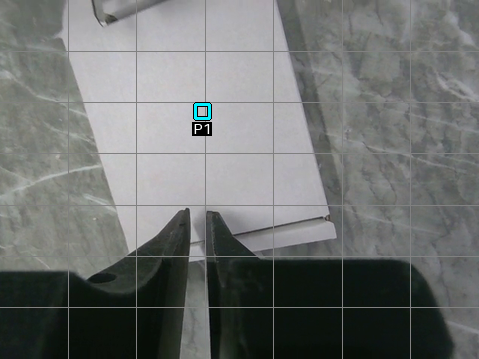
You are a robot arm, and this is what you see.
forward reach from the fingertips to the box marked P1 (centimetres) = 3.9
